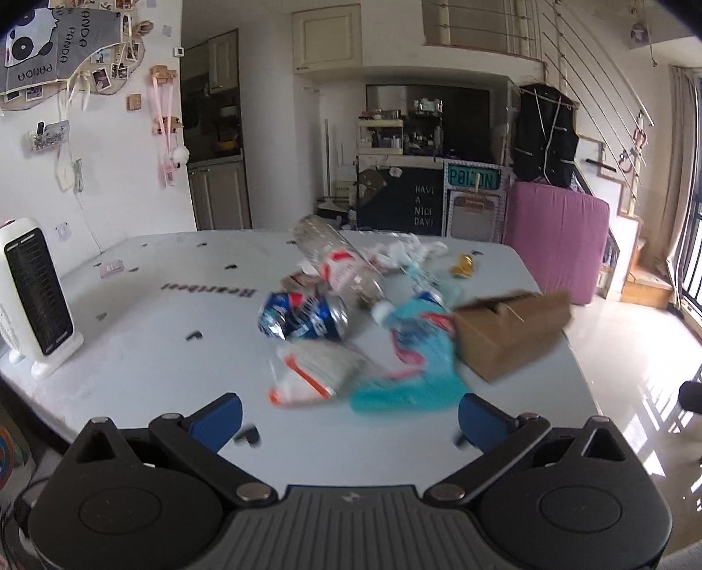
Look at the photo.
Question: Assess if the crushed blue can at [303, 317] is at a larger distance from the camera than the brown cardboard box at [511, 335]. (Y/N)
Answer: Y

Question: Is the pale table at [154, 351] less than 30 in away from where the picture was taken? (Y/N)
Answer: Y

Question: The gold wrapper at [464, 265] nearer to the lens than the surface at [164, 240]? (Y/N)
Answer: Y

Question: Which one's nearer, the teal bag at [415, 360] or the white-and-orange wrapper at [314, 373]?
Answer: white-and-orange wrapper

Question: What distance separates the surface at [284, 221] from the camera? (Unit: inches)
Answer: 93.3

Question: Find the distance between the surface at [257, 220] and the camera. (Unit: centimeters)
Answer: 241.1

